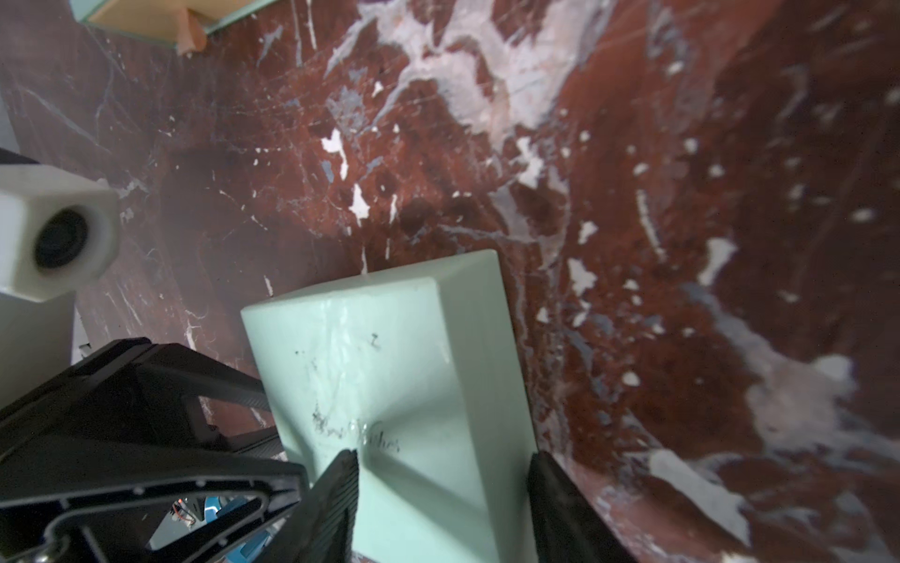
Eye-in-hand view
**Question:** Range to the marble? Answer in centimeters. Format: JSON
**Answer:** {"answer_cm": 7.1}

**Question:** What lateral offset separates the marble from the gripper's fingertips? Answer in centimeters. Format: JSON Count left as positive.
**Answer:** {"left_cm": -5.0}

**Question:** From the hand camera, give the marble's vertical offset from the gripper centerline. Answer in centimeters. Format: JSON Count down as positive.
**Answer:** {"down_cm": -8.2}

